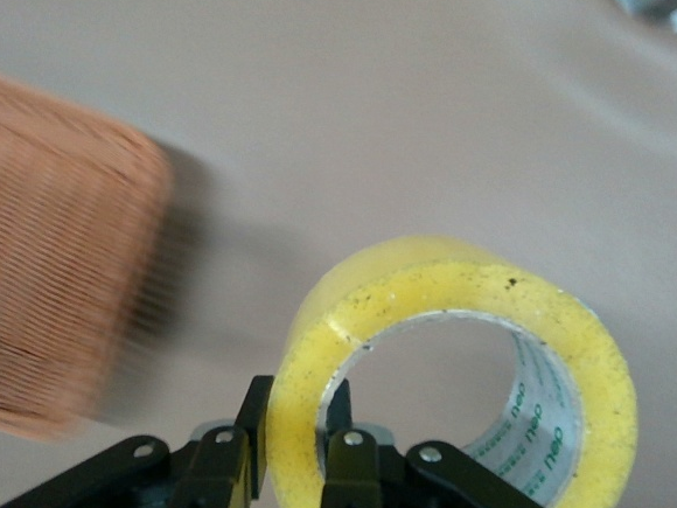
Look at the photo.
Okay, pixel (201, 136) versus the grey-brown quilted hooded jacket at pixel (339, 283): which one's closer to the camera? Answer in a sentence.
This image doesn't seem to have a grey-brown quilted hooded jacket in it.
Locate the tape with one point.
(452, 285)
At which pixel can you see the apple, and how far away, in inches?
This photo doesn't show any apple.
Between pixel (75, 91) and the brown basket at pixel (33, 278), what's the distance? Tell me briefly.
Roughly 6.4 inches.
